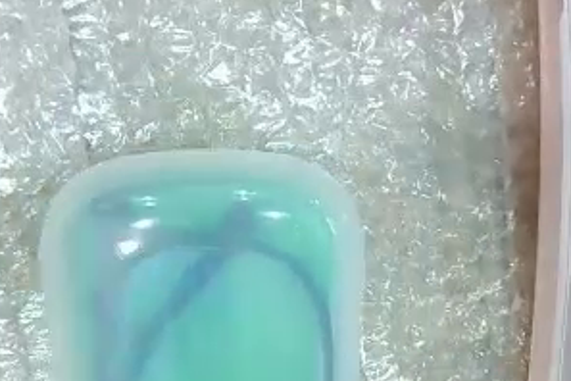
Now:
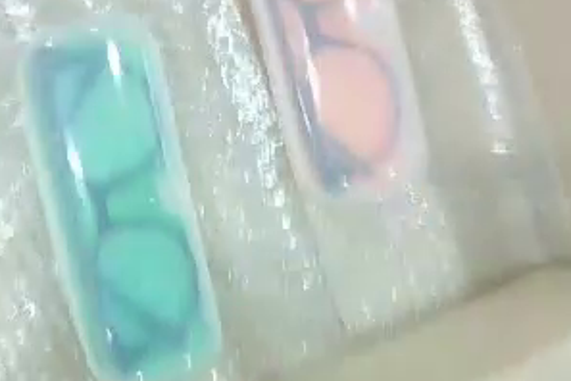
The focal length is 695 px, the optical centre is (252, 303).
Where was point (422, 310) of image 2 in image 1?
out of view
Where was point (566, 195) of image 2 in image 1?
out of view
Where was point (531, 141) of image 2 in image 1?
out of view
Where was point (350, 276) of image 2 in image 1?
out of view
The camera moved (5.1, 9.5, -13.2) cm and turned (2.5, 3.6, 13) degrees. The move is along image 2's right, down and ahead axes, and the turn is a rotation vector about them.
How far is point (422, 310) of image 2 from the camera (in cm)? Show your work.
Same point in image 1: out of view, so can't triangulate
Depth ~ 33.5 cm
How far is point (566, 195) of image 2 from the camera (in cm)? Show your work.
Same point in image 1: out of view, so can't triangulate
Depth ~ 31.7 cm
